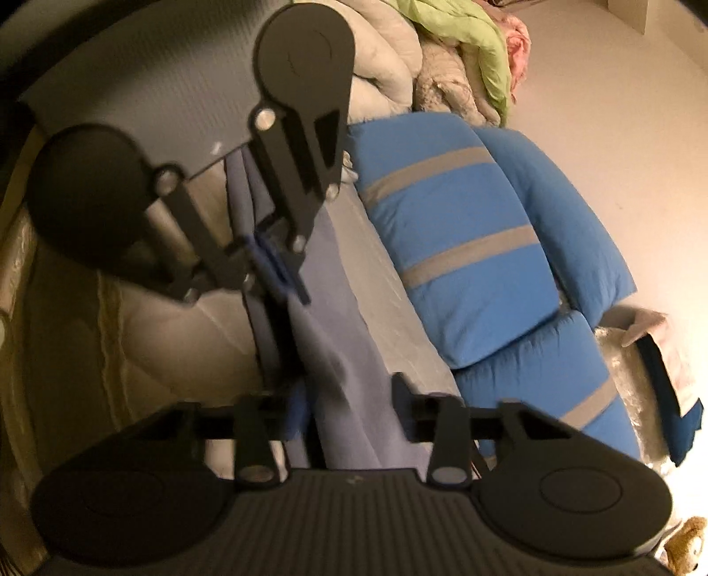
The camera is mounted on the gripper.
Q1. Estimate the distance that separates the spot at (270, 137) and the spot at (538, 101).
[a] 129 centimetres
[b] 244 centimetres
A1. [a] 129 centimetres

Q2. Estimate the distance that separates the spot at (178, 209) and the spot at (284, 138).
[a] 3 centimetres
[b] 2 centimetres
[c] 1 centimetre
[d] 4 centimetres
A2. [d] 4 centimetres

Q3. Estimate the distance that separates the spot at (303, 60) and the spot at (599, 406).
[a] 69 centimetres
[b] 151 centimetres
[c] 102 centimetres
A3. [a] 69 centimetres

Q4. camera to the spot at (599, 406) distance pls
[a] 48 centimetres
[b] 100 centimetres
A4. [a] 48 centimetres

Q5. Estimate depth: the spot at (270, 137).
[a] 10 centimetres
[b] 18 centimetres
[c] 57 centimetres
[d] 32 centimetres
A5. [a] 10 centimetres

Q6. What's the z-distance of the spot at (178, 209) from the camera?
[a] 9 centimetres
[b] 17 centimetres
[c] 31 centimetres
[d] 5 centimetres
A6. [a] 9 centimetres

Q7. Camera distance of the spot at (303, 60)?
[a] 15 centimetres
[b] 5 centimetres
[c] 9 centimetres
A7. [c] 9 centimetres

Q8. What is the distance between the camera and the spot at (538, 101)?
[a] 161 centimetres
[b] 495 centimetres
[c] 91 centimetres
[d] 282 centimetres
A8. [c] 91 centimetres

